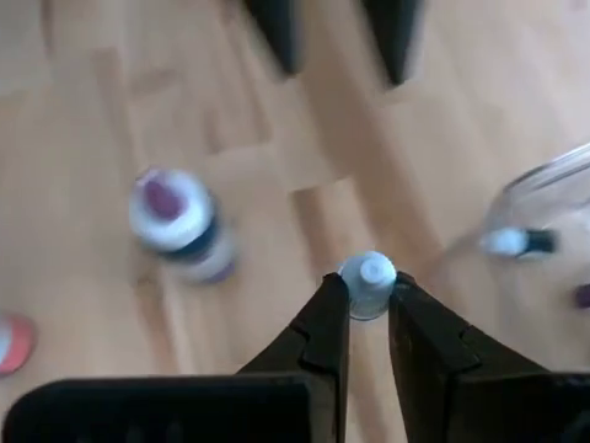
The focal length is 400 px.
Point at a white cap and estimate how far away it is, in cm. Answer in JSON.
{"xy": [504, 241], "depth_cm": 25.1}
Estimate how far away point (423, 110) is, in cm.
29.7
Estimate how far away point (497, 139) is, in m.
0.297
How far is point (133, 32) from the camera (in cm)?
28.6
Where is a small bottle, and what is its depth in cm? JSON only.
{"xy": [368, 272], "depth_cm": 10.0}
